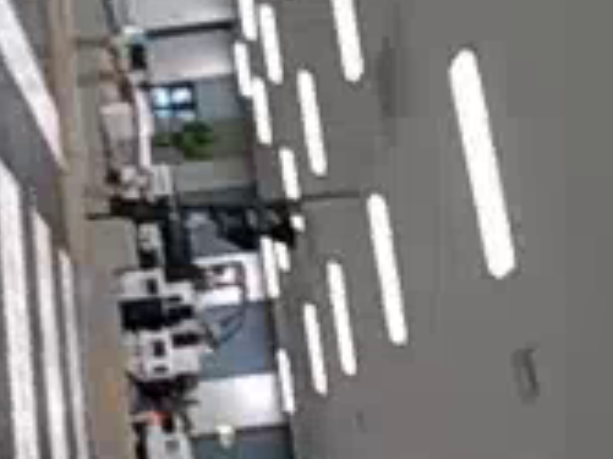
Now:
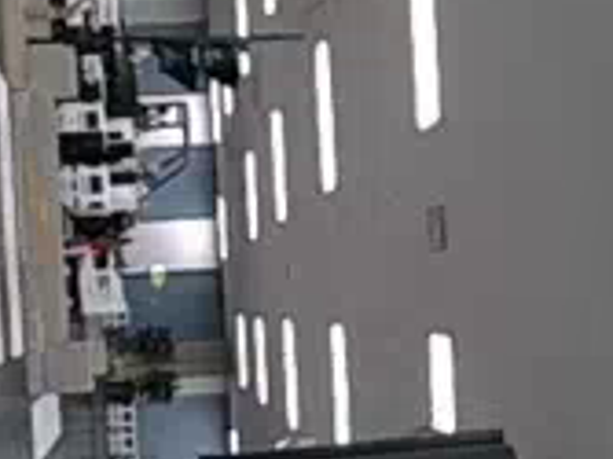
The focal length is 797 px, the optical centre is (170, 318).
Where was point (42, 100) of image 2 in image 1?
[103, 272]
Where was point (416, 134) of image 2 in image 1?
[490, 280]
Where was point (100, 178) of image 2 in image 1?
[163, 341]
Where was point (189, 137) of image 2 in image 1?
[246, 295]
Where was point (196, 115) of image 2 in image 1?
[251, 273]
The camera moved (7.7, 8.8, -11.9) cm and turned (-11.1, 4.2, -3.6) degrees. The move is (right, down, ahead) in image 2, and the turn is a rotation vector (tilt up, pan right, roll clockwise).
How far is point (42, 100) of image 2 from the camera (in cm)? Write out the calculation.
Same point in image 1: (103, 272)
Lens distortion: small
With the camera's turn undone = (103, 272) rotated by (11.1, -4.2, 3.6) degrees = (49, 106)
Parallax in x = 49 - 42 = 7 px, too small to triangulate
Estimated depth ≈ 711.9 cm
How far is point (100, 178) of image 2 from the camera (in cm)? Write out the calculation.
Same point in image 1: (163, 341)
Lens distortion: small
With the camera's turn undone = (163, 341) rotated by (11.1, -4.2, 3.6) degrees = (107, 183)
Parallax in x = 107 - 100 = 7 px, too small to triangulate
Estimated depth ≈ 920.3 cm
